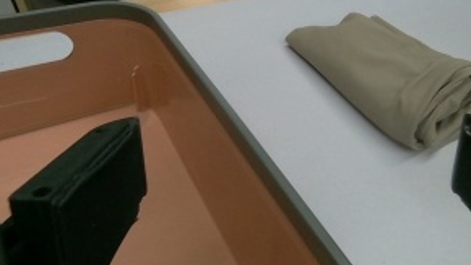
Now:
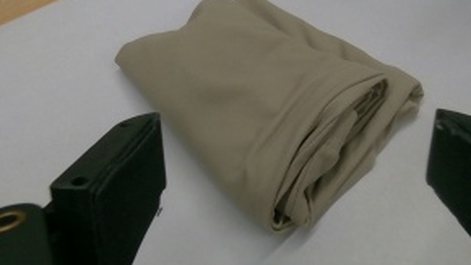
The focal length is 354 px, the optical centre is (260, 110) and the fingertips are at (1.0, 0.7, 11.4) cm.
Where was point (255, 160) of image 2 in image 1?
[407, 95]
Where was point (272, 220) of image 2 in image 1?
[414, 134]
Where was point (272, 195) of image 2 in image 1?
[420, 114]
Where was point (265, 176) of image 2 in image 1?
[415, 103]
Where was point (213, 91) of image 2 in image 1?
[370, 59]
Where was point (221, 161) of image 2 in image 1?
[379, 95]
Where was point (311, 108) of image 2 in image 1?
[444, 72]
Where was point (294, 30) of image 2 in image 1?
[412, 43]
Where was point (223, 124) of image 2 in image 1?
[379, 76]
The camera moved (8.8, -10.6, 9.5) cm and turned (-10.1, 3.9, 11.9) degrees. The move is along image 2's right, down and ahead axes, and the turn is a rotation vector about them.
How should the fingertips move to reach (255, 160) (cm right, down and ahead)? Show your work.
In image 1: (407, 95)
Lens distortion: small
With the camera's turn undone = (407, 95) rotated by (10.1, -3.9, -11.9) degrees = (371, 5)
Parallax in y = 5 - 160 = -155 px
Pixels from centre = 5 - 110 = -105 px
Depth = (focal length × move down - pixels from centre × move ahead) / parallax = (354 × (-10.6) - (-105) × 9.5) / (-155) = (-3752.4 - (-997.5)) / (-155) = -2754.9 / (-155) = 17.8 cm
Right of the camera = (x - centre x) × depth / focal length = (255 - 260) × 17.8 / 354 = -0.3 cm
Down from the camera = (y - centre y) × depth / focal length = (160 - 110) × 17.8 / 354 = 2.5 cm
From the fingertips = (right, down, depth) - fingertips = (-0.3, 2.5, 17.8) - (1.0, 0.7, 11.4) = (-1.3, 1.8, 6.4) cm
Between the fingers? no
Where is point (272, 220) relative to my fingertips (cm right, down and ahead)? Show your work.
In image 1: (414, 134)
Lens distortion: small
With the camera's turn undone = (414, 134) rotated by (10.1, -3.9, -11.9) degrees = (383, 43)
Parallax in y = 43 - 220 = -177 px
Pixels from centre = 43 - 110 = -67 px
Depth = (focal length × move down - pixels from centre × move ahead) / parallax = (354 × (-10.6) - (-67) × 9.5) / (-177) = (-3752.4 - (-636.5)) / (-177) = -3115.9 / (-177) = 17.6 cm
Right of the camera = (x - centre x) × depth / focal length = (272 - 260) × 17.6 / 354 = 0.6 cm
Down from the camera = (y - centre y) × depth / focal length = (220 - 110) × 17.6 / 354 = 5.5 cm
From the fingertips = (right, down, depth) - fingertips = (0.6, 5.5, 17.6) - (1.0, 0.7, 11.4) = (-0.4, 4.8, 6.2) cm
Between the fingers? no
